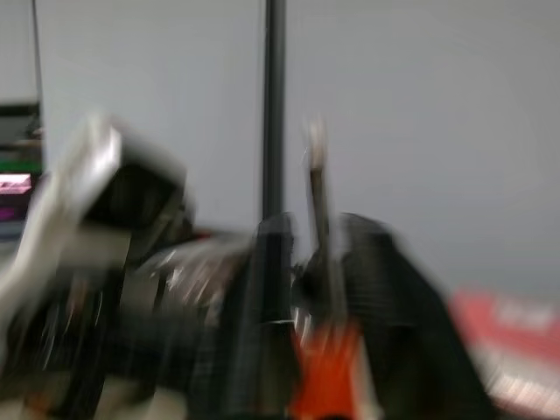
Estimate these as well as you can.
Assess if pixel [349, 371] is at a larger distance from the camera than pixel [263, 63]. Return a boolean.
False
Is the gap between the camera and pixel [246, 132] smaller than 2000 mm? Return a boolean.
True
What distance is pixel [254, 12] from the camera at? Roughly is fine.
783 mm
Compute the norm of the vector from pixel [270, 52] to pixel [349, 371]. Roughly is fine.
789 mm
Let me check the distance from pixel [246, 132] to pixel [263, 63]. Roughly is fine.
160 mm
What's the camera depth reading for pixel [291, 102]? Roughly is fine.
762 mm
